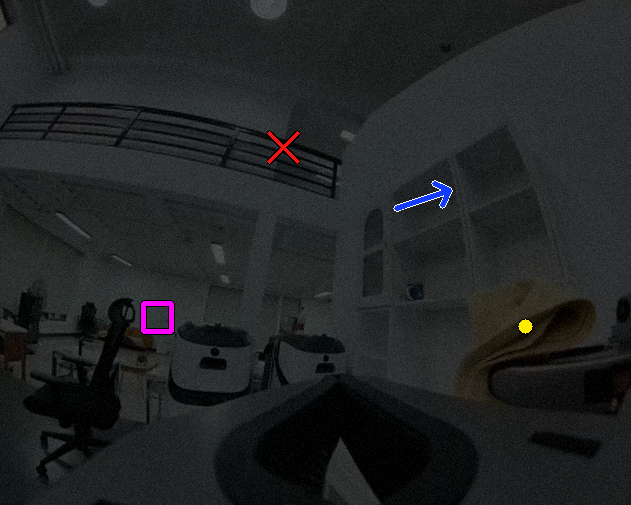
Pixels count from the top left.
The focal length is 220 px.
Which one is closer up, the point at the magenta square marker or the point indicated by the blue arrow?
The point indicated by the blue arrow.
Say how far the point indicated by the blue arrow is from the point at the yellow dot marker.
116 centimetres.
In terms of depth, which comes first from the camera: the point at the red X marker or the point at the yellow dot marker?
The point at the yellow dot marker.
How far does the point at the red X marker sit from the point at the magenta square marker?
577 centimetres.
